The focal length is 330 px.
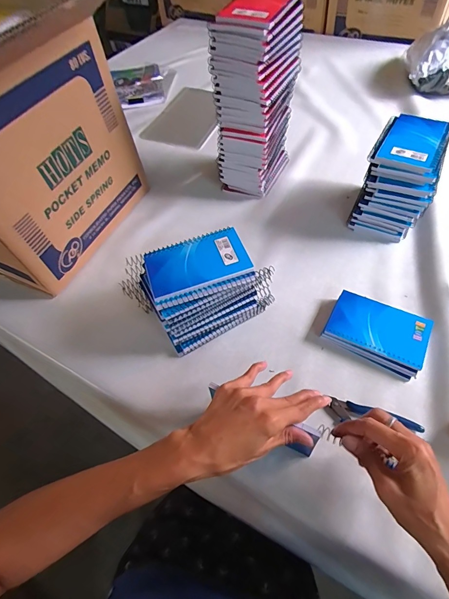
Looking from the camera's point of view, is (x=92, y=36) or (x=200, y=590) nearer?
(x=200, y=590)

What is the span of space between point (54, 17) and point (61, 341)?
43.7 cm

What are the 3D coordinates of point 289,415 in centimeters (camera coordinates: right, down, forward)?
(6.5, 11.5, 32.2)

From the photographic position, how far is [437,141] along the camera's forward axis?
0.482m

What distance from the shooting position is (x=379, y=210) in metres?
0.545

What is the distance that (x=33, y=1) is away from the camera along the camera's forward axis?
535mm

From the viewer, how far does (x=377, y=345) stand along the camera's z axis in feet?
1.434

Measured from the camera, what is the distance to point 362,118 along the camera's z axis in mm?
795

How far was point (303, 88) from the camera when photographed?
892 mm

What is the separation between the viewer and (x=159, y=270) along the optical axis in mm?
432

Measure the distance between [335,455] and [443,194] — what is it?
51.1 cm

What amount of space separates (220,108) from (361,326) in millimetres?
420

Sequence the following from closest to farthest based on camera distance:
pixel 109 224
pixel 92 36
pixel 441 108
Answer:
pixel 92 36 → pixel 109 224 → pixel 441 108

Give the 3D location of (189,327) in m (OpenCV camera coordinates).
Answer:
(-0.046, 0.037, 0.446)

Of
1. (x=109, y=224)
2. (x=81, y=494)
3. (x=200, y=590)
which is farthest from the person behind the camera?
(x=109, y=224)

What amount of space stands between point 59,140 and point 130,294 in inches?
9.57

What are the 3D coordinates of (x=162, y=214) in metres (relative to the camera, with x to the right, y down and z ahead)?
(-0.124, -0.174, 0.674)

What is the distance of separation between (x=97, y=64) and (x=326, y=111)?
1.838 ft

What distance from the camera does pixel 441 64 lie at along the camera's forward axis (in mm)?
758

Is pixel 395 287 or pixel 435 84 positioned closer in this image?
pixel 395 287

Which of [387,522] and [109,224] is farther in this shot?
[109,224]

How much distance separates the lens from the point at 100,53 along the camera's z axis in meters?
0.513

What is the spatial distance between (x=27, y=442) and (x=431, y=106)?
6.279 feet
